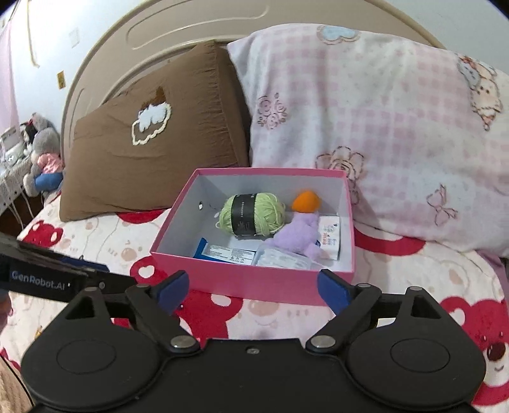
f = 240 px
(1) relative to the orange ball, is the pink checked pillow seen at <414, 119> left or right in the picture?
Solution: Right
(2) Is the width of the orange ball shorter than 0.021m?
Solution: Nope
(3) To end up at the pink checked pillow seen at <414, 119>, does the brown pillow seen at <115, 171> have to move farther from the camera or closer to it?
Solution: Closer
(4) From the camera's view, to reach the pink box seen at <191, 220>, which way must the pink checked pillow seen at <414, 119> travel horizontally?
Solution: Left
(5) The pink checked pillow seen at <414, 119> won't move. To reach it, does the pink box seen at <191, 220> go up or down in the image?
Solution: Up
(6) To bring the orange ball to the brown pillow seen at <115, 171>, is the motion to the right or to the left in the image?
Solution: Left
